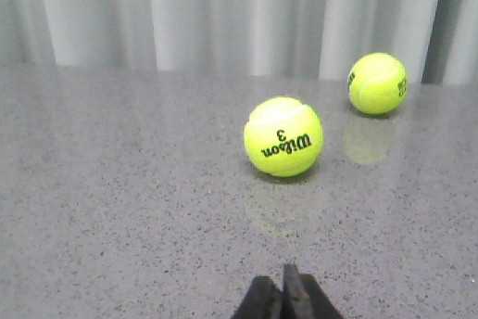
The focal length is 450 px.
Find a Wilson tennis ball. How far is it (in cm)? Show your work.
Pixel: (283, 129)
Edge pixels: (248, 119), (318, 154)
Apparent size = √((318 - 248)² + (154 - 119)²) = 78 px
Physical size ≈ 6.4 cm
Distance = focal length × physical size / apparent size = 450 × 6.4 / 78 = 36.9 cm
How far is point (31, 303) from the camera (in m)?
0.27
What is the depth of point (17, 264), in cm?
29.2
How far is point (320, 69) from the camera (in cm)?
64.1
